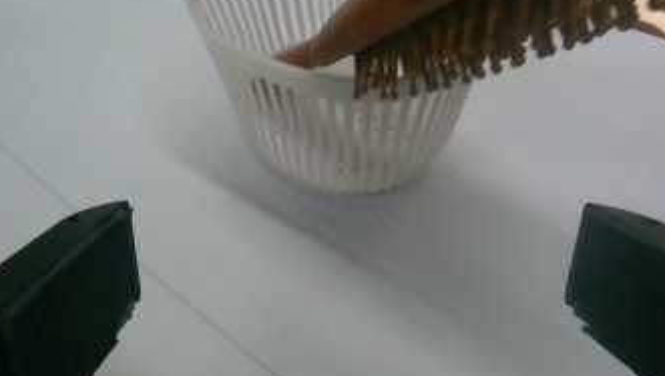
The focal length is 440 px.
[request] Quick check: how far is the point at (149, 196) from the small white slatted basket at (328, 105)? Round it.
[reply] 14 centimetres
